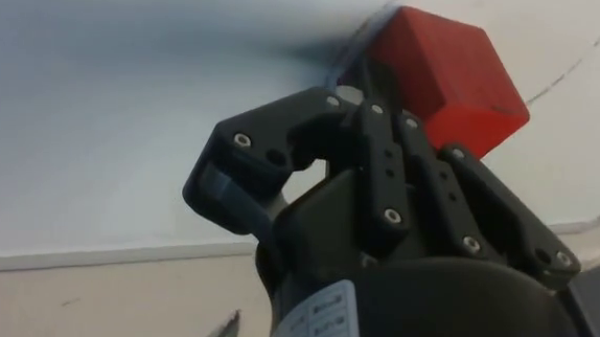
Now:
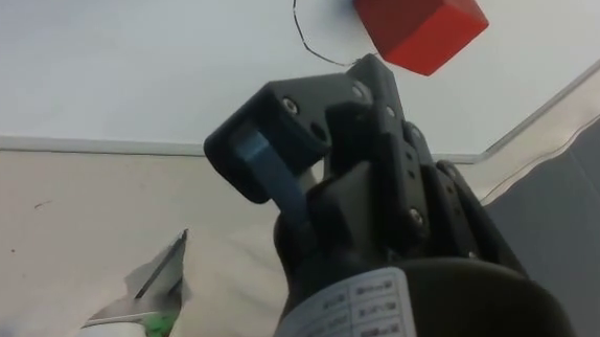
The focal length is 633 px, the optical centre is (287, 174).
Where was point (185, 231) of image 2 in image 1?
[237, 312]
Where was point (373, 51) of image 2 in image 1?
hidden
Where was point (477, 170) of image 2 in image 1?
[587, 235]
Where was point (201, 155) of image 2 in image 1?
[237, 253]
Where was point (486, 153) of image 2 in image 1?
[597, 220]
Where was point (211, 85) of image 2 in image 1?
hidden
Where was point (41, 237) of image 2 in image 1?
[76, 329]
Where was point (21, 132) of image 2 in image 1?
[22, 250]
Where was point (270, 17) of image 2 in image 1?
hidden
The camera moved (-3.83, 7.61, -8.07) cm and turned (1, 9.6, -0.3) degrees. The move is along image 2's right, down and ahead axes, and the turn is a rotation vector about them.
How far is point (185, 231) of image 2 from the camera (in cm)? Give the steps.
In image 1: (237, 312)
Lens distortion: small
Without the rotation = (237, 312) rotated by (-1, -9.6, 0.3) degrees = (127, 327)
Parallax in y = 327 − 231 = 96 px
Pixels from centre = 327 − 174 = 153 px
Depth = (focal length × move down − pixels from centre × move ahead) ÷ parallax = (633 × 7.61 − 153 × (-8.07)) ÷ 96 = (4817.13 − (-1234.71)) ÷ 96 = 6051.84 ÷ 96 = 63.0 cm
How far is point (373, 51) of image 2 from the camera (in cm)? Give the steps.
In image 1: hidden, so can't triangulate
Depth by eye ≈ 45.5 cm
